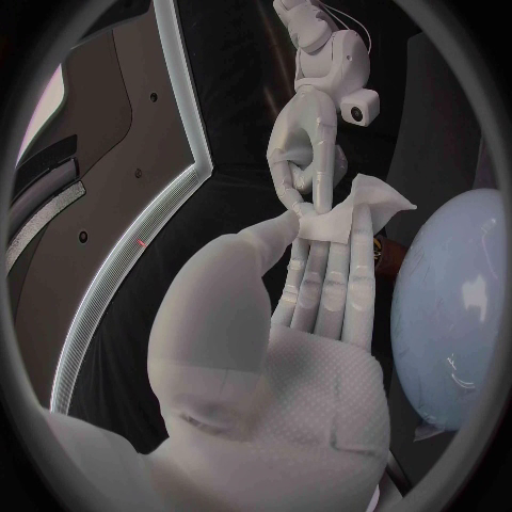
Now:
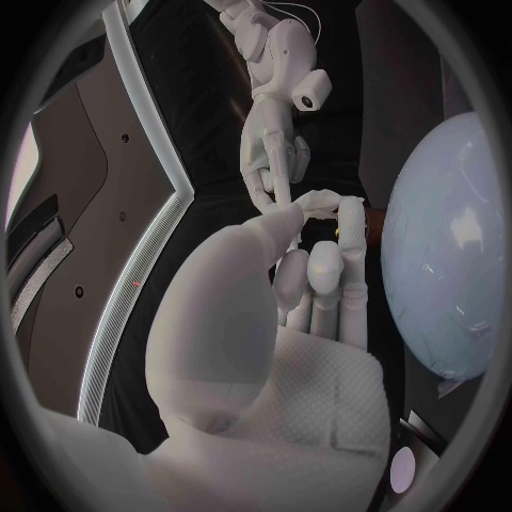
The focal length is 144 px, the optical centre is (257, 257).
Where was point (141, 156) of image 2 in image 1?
[166, 119]
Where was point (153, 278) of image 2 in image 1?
[157, 242]
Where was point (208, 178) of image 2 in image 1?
[229, 159]
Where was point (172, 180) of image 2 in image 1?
[193, 151]
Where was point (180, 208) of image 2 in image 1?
[196, 180]
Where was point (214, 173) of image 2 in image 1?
[236, 155]
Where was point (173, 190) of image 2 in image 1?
[192, 161]
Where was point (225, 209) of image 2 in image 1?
[241, 194]
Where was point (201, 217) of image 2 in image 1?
[215, 194]
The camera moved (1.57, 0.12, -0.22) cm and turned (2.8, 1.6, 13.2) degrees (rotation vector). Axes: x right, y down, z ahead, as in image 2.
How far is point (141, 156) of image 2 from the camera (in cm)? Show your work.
Match in image 1: (166, 119)
Lens distortion: too large to triangulate
Estimated depth ~ 92.8 cm
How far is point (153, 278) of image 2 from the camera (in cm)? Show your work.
Match in image 1: (157, 242)
Lens distortion: too large to triangulate
Estimated depth ~ 110.0 cm
